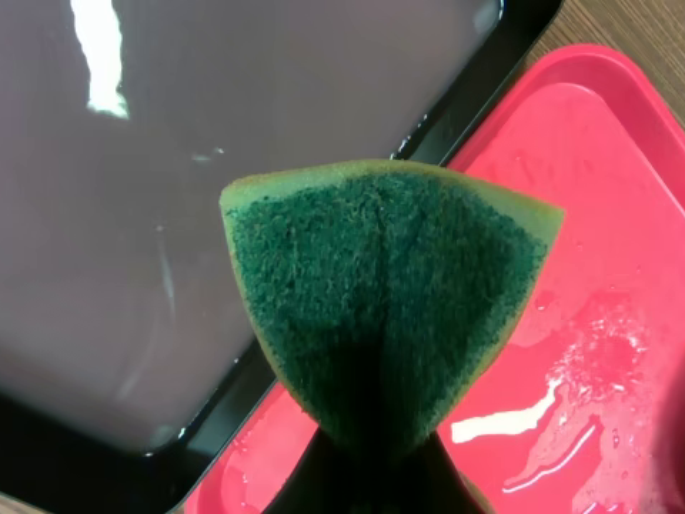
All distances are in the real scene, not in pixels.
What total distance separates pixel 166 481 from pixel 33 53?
0.534ft

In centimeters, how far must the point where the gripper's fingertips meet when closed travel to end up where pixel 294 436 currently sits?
13.4

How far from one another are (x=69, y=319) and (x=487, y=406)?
195mm

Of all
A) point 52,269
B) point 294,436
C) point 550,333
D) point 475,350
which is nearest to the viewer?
point 475,350

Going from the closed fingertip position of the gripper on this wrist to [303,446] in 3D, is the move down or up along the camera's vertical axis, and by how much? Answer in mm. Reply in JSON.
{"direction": "down", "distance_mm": 55}

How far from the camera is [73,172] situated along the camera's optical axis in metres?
0.18

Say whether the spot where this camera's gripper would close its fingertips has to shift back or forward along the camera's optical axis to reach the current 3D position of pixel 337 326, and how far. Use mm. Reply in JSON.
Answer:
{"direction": "back", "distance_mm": 20}

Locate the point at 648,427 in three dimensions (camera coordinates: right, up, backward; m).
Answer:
(0.187, -0.105, -0.267)

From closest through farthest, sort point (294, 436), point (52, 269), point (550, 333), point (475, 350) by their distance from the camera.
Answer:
point (475, 350)
point (52, 269)
point (294, 436)
point (550, 333)

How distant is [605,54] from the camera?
20.4 centimetres

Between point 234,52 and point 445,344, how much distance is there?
0.16m

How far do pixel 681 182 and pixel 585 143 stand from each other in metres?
0.06

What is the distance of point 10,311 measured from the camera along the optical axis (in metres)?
0.18

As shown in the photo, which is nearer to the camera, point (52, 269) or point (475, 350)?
point (475, 350)

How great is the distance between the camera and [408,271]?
74 millimetres

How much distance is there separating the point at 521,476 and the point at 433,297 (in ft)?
0.75

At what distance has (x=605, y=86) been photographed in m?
0.22

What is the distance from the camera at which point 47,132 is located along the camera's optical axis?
0.17 meters

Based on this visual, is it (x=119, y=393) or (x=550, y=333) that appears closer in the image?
(x=119, y=393)

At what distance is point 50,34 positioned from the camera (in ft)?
0.56

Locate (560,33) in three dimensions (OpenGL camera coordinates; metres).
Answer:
(0.106, 0.109, -0.216)

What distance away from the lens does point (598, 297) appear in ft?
0.80

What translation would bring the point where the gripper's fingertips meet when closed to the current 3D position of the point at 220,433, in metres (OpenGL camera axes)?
(-0.054, -0.034, -0.087)

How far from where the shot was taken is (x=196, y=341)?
0.645 feet

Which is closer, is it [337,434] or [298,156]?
[337,434]

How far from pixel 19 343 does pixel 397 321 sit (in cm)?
17.0

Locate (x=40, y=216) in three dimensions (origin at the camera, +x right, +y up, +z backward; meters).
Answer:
(-0.110, 0.015, -0.177)
